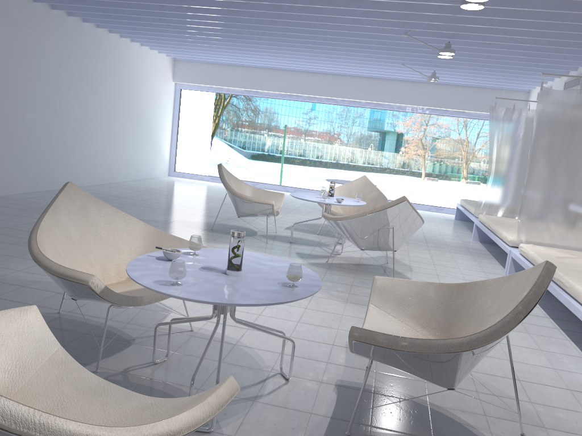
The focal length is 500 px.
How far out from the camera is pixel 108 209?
2.86 meters

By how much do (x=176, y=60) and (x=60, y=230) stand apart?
872 centimetres

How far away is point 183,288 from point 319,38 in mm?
5649

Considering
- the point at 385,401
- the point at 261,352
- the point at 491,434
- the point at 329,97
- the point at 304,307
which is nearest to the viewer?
the point at 491,434

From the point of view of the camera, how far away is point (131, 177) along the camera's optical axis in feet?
31.1

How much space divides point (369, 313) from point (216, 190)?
7294mm

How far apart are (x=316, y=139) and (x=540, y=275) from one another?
1017 cm

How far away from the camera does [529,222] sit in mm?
4836

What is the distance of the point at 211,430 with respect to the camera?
1895 mm

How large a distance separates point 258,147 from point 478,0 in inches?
349

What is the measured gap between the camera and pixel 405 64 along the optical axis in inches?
312

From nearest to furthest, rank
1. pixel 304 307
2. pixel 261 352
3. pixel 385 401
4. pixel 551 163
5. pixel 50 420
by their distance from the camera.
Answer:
pixel 50 420 < pixel 385 401 < pixel 261 352 < pixel 304 307 < pixel 551 163

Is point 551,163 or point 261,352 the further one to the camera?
point 551,163

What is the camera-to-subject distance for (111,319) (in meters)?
2.86

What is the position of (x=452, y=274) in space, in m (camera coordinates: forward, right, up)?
(4.90, 1.57, -0.55)

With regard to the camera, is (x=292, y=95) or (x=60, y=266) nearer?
(x=60, y=266)

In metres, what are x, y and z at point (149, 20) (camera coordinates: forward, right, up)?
(6.86, -1.92, 2.69)

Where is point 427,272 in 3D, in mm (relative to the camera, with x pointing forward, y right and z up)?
(4872, 1316, -525)

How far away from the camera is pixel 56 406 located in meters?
1.46

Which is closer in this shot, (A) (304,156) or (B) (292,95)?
(B) (292,95)

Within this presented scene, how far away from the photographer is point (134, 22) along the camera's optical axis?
728 cm

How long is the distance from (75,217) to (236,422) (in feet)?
4.66

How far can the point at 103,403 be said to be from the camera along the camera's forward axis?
149 cm
